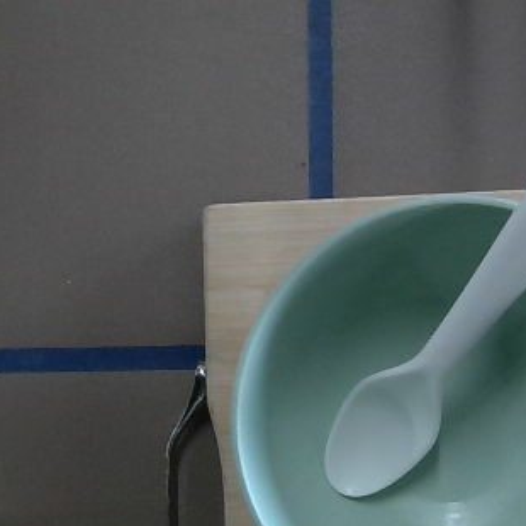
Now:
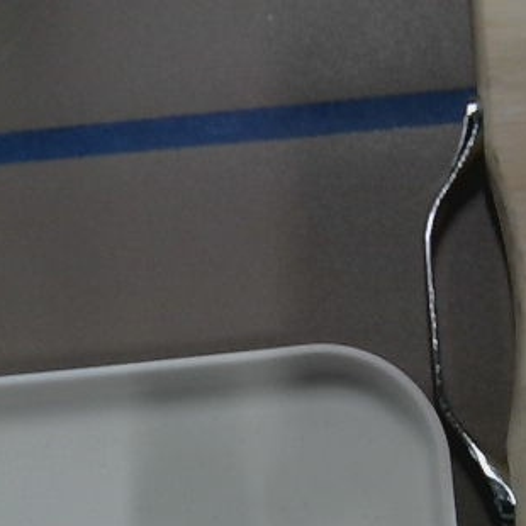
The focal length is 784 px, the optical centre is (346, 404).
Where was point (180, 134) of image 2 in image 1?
[0, 363]
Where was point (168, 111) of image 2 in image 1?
out of view
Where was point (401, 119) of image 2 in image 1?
[158, 365]
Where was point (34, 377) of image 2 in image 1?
out of view
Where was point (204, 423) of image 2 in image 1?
out of view
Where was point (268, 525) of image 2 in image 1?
out of view
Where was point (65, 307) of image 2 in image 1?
out of view
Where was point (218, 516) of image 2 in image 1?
out of view
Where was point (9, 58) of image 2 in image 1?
out of view
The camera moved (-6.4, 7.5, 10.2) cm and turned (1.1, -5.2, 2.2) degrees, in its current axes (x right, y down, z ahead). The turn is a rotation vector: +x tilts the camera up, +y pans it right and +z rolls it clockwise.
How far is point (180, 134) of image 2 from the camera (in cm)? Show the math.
Same point in image 1: (0, 363)
Lens distortion: small
With the camera's turn undone = (0, 363) rotated by (-1.1, 5.2, -2.2) degrees = (81, 391)
Shift in y = 391 − 134 = 257 px
Pixels from centre = 391 − 404 = -13 px
Depth = (focal length × move down − pixels from centre × move ahead) / shift = (784 × 7.5 − (-13) × 10.2) / 257 = (5880 − (-132.6)) / 257 = 6012.6 / 257 = 23.4 cm
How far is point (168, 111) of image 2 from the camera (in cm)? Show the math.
Same point in image 1: out of view, so can't triangulate
Depth by eye ≈ 23.6 cm
